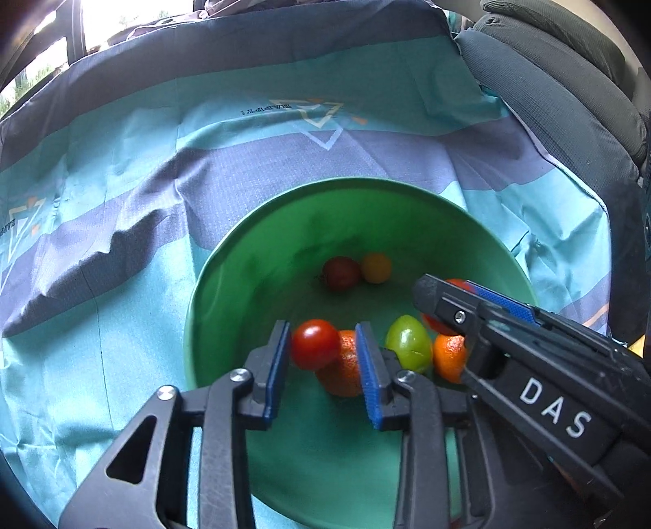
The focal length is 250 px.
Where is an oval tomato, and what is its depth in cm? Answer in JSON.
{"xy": [315, 340], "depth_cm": 10.8}
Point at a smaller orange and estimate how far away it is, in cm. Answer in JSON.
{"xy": [448, 349], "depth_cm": 14.4}
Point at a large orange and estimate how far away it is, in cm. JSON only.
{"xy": [340, 377], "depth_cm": 11.9}
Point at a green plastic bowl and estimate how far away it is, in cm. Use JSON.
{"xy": [322, 467], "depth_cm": 11.6}
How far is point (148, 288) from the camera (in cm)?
16.5
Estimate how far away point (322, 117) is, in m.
0.35
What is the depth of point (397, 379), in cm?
7.3
